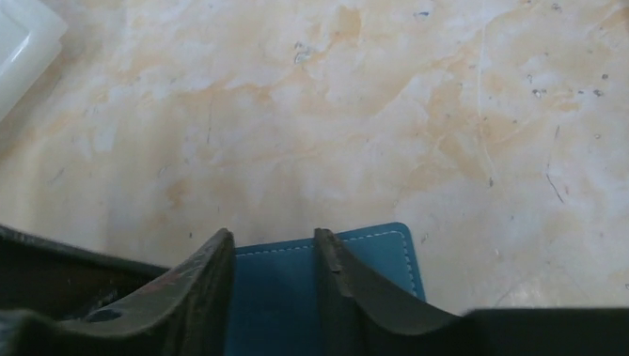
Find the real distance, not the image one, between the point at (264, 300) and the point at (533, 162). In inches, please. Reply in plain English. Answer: The real-world distance between the point at (264, 300) and the point at (533, 162) is approximately 4.6 inches.
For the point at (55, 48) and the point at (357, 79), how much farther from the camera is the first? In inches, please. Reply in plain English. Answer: The range offset of the point at (55, 48) beyond the point at (357, 79) is 1.4 inches.
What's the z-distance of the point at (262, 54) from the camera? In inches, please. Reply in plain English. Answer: From the viewpoint of this photo, the point at (262, 54) is 7.9 inches away.
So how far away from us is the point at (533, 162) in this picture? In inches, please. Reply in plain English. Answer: The distance between the camera and the point at (533, 162) comes out to 6.3 inches.
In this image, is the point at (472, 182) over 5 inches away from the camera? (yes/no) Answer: yes
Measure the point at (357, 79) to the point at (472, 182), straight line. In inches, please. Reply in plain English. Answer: Measured in 3D, the distance from the point at (357, 79) to the point at (472, 182) is 2.6 inches.
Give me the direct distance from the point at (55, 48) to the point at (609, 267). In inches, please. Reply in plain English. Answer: The distance separating the point at (55, 48) and the point at (609, 267) is roughly 11.1 inches.
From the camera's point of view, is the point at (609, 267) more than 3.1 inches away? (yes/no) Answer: yes
